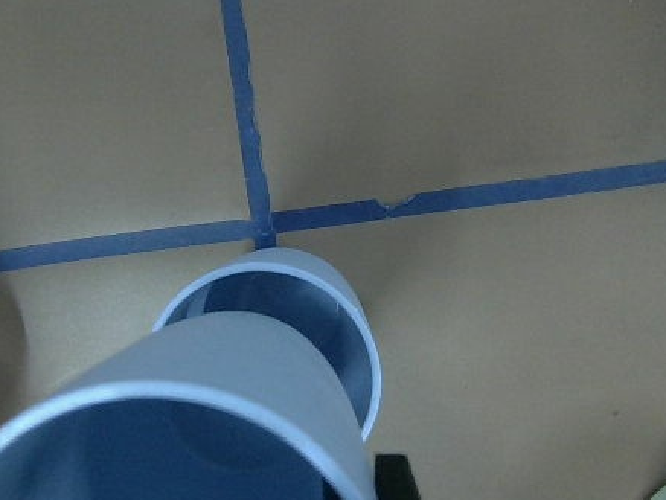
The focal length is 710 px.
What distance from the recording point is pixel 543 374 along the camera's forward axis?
0.334 m

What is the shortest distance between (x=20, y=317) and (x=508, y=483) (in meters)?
0.248

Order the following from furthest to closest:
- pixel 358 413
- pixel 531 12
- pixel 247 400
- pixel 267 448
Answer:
1. pixel 531 12
2. pixel 358 413
3. pixel 267 448
4. pixel 247 400

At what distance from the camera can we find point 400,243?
12.85 inches

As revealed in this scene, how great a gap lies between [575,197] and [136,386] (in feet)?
0.825

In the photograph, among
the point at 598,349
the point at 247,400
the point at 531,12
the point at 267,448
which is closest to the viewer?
the point at 247,400

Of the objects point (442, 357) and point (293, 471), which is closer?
point (293, 471)

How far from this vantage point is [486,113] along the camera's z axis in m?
0.317

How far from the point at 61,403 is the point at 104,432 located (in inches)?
2.46

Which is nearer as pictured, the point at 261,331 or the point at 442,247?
the point at 261,331

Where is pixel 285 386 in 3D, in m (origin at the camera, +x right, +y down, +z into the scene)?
(-0.009, 0.027, 0.141)

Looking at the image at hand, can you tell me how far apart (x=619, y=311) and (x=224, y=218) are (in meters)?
0.186

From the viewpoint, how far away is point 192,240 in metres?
0.329

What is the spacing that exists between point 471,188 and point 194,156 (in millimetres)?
127

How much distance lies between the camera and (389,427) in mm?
341

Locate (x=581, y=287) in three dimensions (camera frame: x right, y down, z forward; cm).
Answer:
(11.3, 1.7, 32.7)

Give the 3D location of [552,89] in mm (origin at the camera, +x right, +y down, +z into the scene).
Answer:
(96, -71, 314)

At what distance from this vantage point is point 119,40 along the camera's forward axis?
317mm

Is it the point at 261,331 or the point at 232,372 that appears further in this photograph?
the point at 261,331

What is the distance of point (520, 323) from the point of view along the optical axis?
33.0 cm

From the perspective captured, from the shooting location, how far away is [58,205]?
12.97 inches

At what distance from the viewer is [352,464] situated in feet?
0.432

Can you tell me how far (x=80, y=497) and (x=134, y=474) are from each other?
2.4 centimetres
